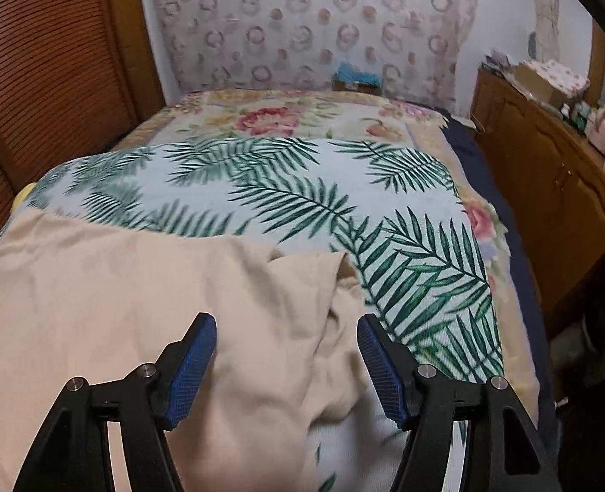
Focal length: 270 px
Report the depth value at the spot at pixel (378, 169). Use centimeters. roughly 23.3 cm
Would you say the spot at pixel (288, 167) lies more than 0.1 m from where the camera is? yes
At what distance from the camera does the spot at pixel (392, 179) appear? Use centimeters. roughly 22.3 cm
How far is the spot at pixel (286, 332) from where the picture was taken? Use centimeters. roughly 11.8 cm
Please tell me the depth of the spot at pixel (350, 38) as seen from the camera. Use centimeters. roughly 135.0 cm
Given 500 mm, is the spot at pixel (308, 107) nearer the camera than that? no
